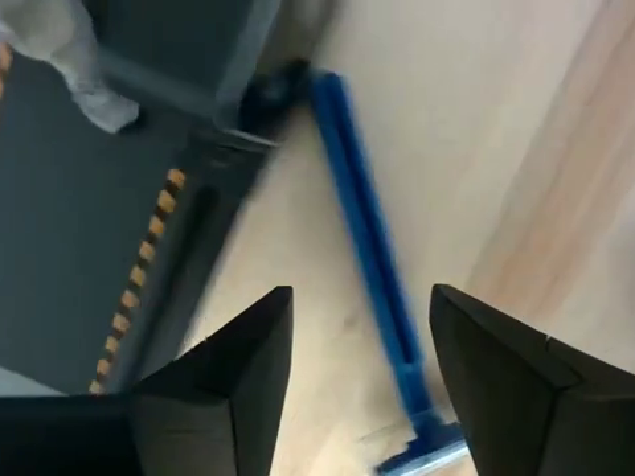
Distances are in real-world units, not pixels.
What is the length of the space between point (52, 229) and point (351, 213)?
91mm

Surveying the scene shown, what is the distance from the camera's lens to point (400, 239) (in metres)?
0.124

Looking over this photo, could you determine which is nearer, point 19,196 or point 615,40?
point 615,40

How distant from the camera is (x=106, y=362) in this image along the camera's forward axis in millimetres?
132

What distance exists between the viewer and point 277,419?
87 mm

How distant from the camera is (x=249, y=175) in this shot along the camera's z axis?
0.388 feet

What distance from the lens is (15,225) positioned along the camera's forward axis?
13.4 cm

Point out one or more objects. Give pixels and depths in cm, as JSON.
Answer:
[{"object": "blue-handled razor", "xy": [372, 284], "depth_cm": 12.0}]

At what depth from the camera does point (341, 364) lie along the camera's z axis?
5.22 inches

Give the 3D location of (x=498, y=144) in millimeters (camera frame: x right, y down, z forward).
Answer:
(50, -26, 118)

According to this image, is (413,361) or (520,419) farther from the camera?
(413,361)

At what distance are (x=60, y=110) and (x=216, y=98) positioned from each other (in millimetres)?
50

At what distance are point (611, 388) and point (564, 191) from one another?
74 mm

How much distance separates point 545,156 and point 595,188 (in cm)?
1.7

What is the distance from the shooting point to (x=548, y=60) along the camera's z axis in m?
0.113

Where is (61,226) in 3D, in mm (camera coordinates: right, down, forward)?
(-77, -3, 132)

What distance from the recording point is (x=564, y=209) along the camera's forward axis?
11.9 cm
